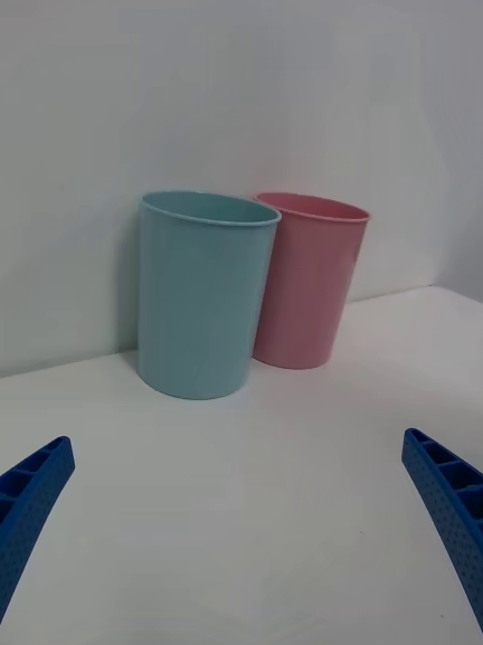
need distance the spot at pixel x=428, y=300 to the spot at pixel x=234, y=74
Use cm. Digits only.
=> 68
I'd like the distance from the camera to the spot at pixel x=104, y=350. Use cm. Digits only.
=> 61
How far away from the viewer does the spot at pixel x=192, y=567 sit (cm)? Digits only.
=> 34
Which is the more distant of the spot at pixel x=62, y=631 and the spot at pixel x=234, y=74?
=> spot at pixel x=234, y=74
Next, the distance between the spot at pixel x=192, y=567 and the spot at pixel x=247, y=284. Use cm. Digits only.
=> 29
Give an estimate of the distance between the spot at pixel x=104, y=350 and the spot at pixel x=62, y=631. Use cm. Digits only.
=> 37
For the spot at pixel x=247, y=284 and the spot at pixel x=428, y=300, whose distance to the camera is larger?
=> spot at pixel x=428, y=300
The spot at pixel x=181, y=427 is less than 20 centimeters from camera, true?
=> No.
